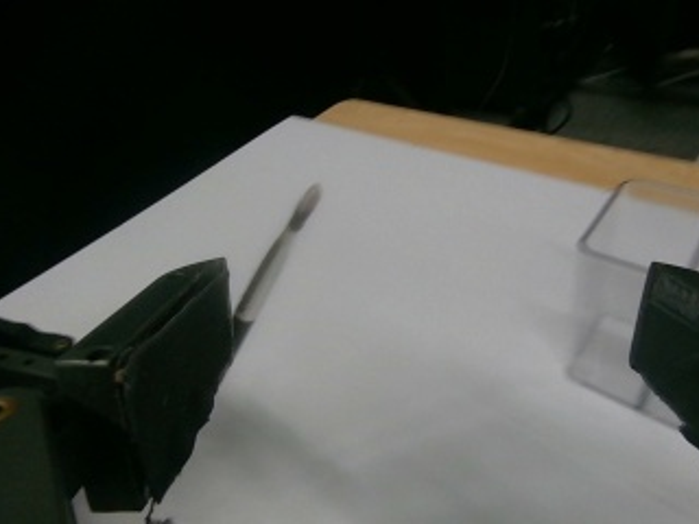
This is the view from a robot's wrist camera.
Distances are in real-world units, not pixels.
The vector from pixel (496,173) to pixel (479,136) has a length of 0.112 metres.
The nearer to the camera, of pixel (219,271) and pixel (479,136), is pixel (219,271).
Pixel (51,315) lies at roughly 0.419 metres from the camera.
